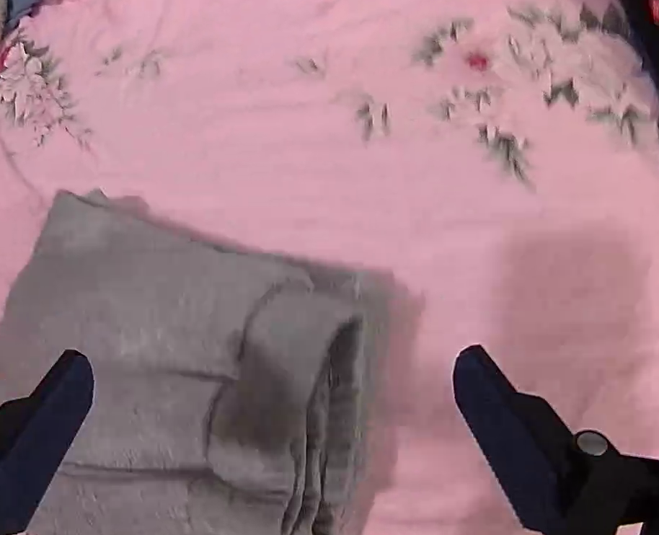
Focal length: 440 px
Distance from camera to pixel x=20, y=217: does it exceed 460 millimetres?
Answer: No
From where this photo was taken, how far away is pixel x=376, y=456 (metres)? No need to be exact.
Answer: Roughly 0.23 metres from the viewpoint.
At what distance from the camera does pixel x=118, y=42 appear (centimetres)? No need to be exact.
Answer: 41 centimetres or so.
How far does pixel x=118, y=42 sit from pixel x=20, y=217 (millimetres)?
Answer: I'd say 229 millimetres.
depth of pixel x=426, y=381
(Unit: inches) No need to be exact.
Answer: Roughly 9 inches.
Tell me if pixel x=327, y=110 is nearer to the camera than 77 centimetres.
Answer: Yes
